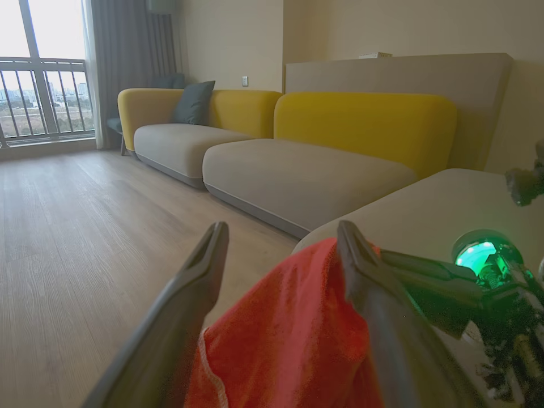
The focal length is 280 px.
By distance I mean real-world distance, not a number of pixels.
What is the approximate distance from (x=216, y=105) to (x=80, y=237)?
1.540 m

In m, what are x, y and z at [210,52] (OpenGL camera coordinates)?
(-0.664, 1.633, -2.971)

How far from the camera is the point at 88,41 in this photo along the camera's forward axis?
290.3 centimetres

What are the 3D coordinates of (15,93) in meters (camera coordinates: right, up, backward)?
(-2.611, 1.121, -2.842)

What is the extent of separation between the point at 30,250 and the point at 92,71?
2533mm

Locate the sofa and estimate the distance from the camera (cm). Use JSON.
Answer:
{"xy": [293, 170], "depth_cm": 122.5}

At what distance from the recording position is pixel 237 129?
2293 mm

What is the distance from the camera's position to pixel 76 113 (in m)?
3.227

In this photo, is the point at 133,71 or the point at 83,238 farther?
the point at 133,71

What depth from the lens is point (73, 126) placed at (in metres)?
3.243

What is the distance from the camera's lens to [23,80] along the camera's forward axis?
2846 mm

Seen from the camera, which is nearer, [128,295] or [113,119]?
[128,295]

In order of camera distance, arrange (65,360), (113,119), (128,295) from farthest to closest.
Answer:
(113,119)
(128,295)
(65,360)

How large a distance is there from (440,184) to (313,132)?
37.14 inches

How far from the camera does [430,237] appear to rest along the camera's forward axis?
1.960 feet

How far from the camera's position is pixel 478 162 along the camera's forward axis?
4.468ft

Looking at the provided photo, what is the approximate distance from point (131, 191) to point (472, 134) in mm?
2115

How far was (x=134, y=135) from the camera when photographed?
2.681 m
